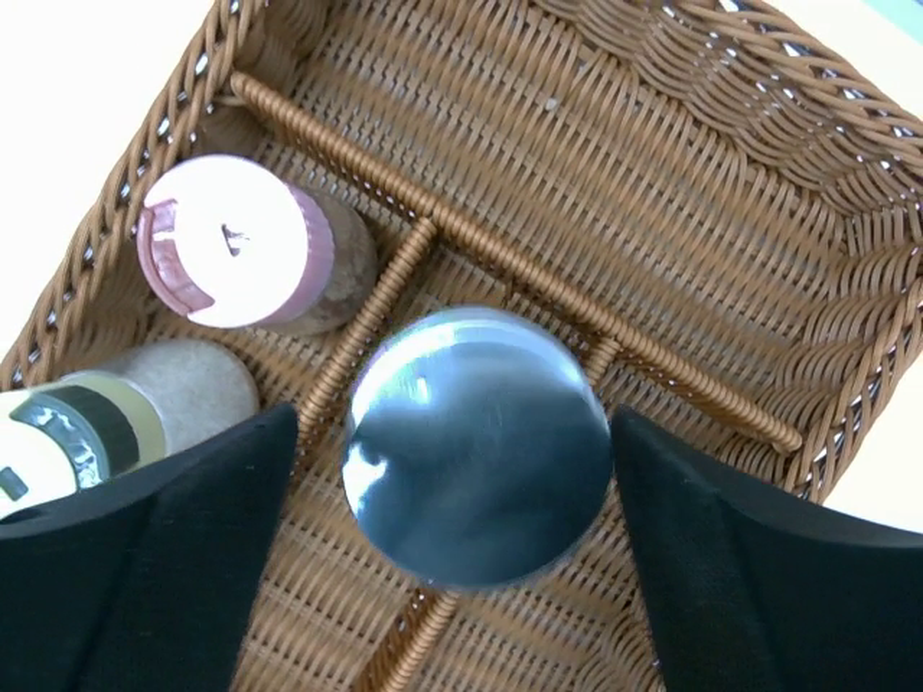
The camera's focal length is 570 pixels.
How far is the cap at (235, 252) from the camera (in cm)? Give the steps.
Real size ≈ 4.6 cm
Endpoints: (235, 156), (235, 326)
Size in pixels = 326 − 156 = 170 px
Distance = focal length × real size / size in pixels = 570 × 4.6 / 170 = 15.4 cm
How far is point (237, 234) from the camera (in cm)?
15.2
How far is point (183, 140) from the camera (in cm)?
20.7
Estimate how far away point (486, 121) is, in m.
0.258
